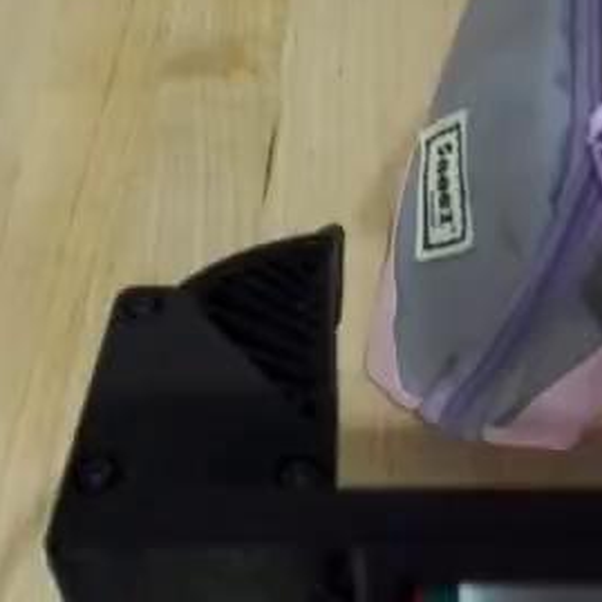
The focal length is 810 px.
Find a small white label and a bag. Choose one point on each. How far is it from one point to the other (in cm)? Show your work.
Small white label: pixel (444, 200), depth ≈ 22.1 cm
Bag: pixel (547, 218), depth ≈ 18.6 cm
Difference in the image plane ≈ 2.0 cm
Depth difference = 22.1 - 18.6 = 3.5 cm
Distance = sqrt(difference in the image plane^2 + depth difference^2) = sqrt(2.0^2 + 3.5^2) = 4.0 cm
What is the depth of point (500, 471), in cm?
25.3
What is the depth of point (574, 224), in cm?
18.3
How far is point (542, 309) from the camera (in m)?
0.192
